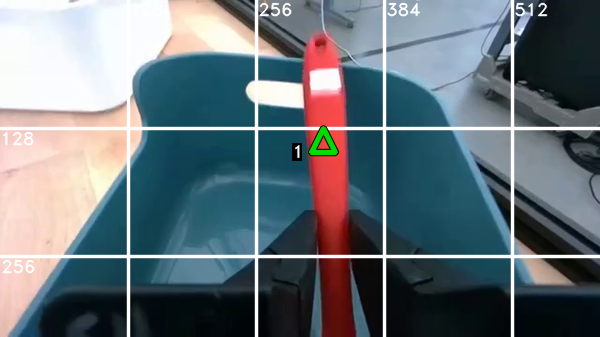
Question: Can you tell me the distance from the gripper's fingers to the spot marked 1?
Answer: approx 1.3 inches

